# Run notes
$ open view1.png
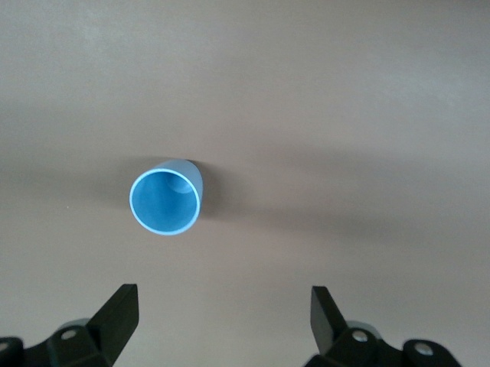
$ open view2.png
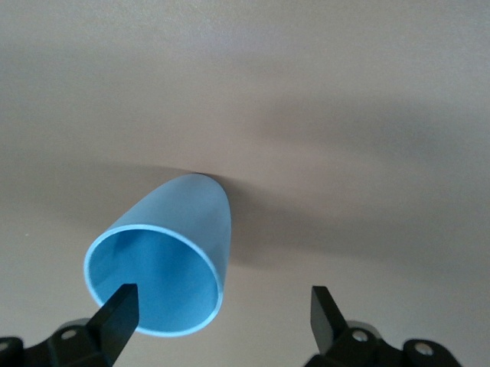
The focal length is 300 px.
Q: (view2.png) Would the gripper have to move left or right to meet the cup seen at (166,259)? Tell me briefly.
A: Left, that's it.
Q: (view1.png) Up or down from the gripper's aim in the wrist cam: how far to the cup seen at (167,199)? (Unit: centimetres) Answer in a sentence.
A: Move 1.0 centimetres up.
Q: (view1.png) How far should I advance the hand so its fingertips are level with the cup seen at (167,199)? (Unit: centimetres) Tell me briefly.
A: About 24.9 centimetres, forward only.
